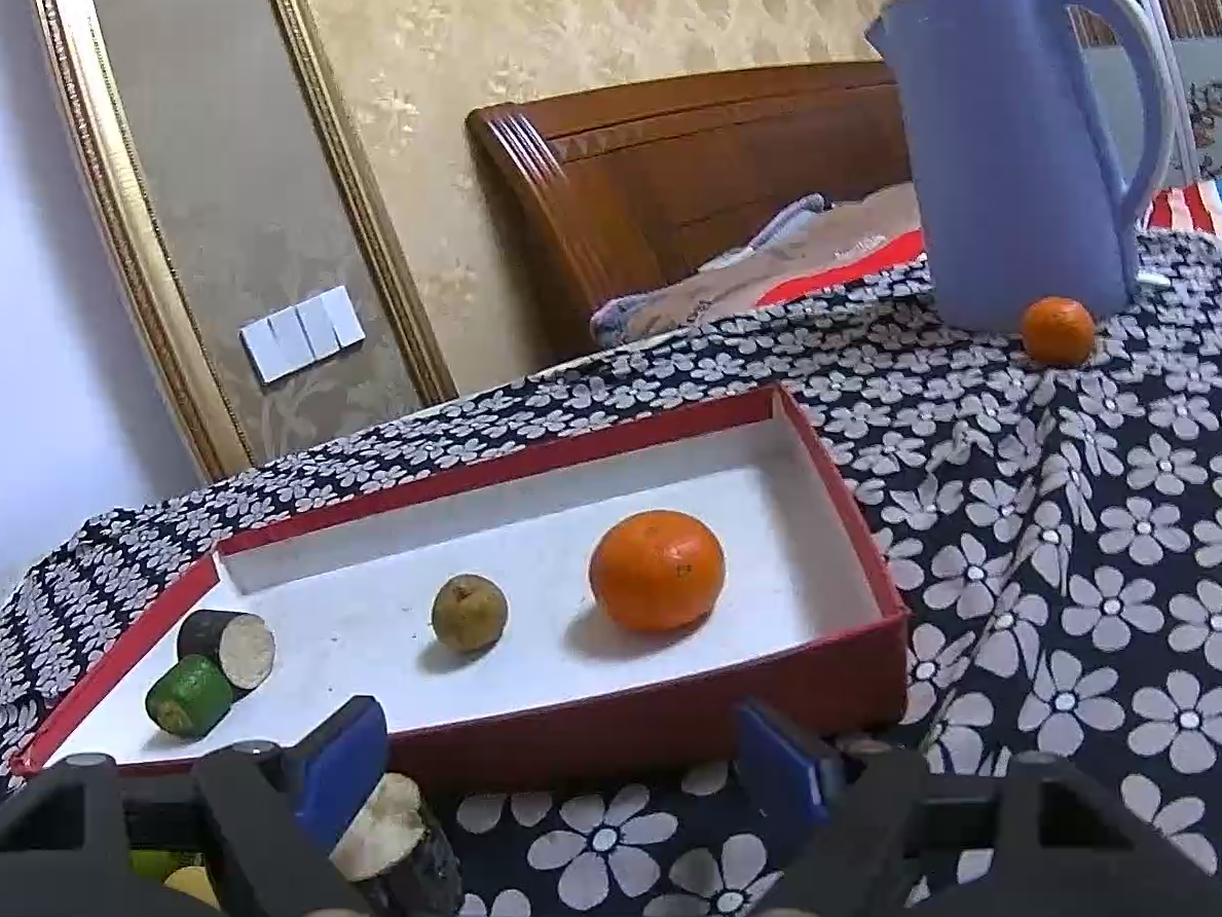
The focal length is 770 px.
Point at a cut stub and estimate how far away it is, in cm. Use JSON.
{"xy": [231, 639], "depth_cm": 30.2}
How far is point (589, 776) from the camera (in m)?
0.197
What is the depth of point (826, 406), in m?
0.392
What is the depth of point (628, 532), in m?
0.254
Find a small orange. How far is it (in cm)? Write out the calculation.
Location: (660, 564)
Endpoints: (589, 570), (724, 570)
Size in the image = 724 - 589 = 135 px
Actual size ≈ 4.4 cm
Depth = focal length * actual size / size in the image = 770 * 4.4 / 135 = 25.1 cm
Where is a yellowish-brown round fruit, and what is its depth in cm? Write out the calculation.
Location: (471, 611)
Endpoints: (452, 647), (487, 579)
Size in the image = sqrt((487 - 452)^2 + (647 - 579)^2) = 76 px
Actual size ≈ 2.8 cm
Depth = focal length * actual size / size in the image = 770 * 2.8 / 76 = 28.4 cm
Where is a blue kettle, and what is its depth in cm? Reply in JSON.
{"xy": [1031, 212], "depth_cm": 37.5}
